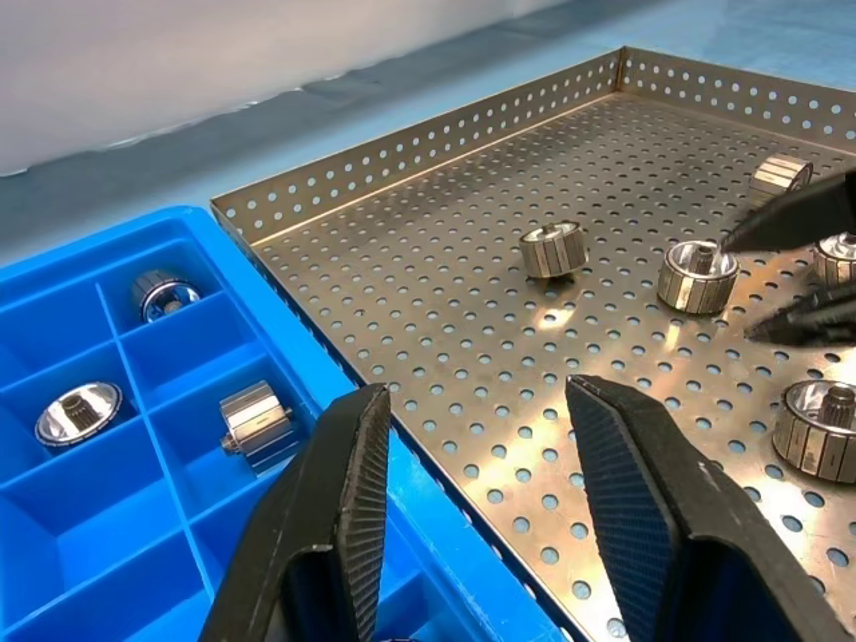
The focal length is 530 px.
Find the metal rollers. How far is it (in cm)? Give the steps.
Position in the image: (551, 249)
Edges: (523, 257), (583, 244)
Span in the image = √((583 − 523)² + (257 − 244)²) = 61 px
True span ≈ 3.5 cm
Distance = focal length × true span ÷ span in the image = 530 × 3.5 ÷ 61 = 30.4 cm
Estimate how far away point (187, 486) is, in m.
0.213
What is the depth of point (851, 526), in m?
0.203
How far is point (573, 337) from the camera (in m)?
0.292
